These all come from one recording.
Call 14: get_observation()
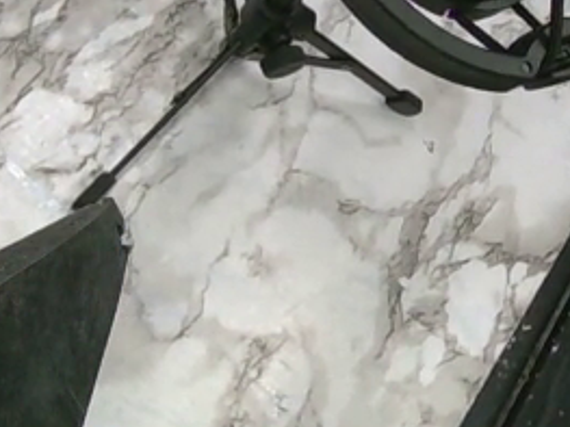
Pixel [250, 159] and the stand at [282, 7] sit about 4 in from each other.
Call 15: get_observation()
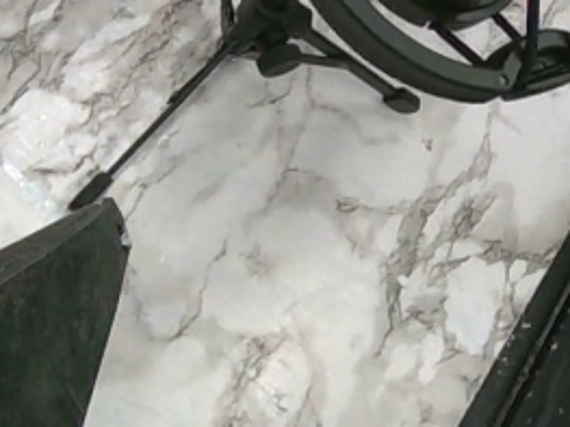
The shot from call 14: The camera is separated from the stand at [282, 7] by 15 in.
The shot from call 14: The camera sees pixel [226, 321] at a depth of 17 in.
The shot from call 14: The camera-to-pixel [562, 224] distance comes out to 20 in.
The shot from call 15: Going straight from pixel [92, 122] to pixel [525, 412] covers 11 in.
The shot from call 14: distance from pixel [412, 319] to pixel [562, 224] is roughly 5 in
